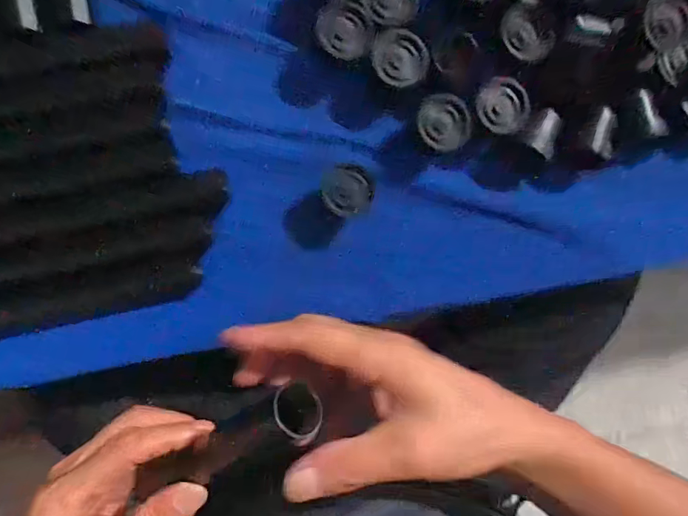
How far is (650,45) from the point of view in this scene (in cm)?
30.3

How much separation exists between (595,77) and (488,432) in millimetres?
248

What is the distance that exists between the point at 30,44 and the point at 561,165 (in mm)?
361

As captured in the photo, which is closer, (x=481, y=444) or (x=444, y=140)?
(x=481, y=444)

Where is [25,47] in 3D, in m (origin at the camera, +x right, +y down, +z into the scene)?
(-0.200, -0.132, 0.283)

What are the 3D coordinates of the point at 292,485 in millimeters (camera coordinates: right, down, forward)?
(-24, 105, 207)

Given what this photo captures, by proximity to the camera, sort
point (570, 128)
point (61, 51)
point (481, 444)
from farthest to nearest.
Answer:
1. point (570, 128)
2. point (61, 51)
3. point (481, 444)

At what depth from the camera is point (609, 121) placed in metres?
0.309

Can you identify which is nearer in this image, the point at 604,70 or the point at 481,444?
the point at 481,444

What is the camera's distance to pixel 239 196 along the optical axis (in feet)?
1.029

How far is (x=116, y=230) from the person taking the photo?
0.304 metres

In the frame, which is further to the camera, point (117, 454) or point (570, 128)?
point (570, 128)

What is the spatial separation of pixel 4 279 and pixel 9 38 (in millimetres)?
152

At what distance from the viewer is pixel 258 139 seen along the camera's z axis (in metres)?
0.313

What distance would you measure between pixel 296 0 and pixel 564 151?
211 millimetres

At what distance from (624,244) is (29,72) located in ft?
1.466

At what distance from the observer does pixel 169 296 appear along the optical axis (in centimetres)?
31.2

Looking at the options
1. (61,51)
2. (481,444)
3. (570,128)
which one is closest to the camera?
(481,444)

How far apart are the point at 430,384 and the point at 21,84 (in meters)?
0.307

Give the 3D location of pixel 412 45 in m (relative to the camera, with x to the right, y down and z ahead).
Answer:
(0.045, -0.139, 0.294)

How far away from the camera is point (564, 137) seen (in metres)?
0.312

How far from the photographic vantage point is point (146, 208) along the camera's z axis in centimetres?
30.8

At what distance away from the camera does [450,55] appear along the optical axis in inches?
11.71
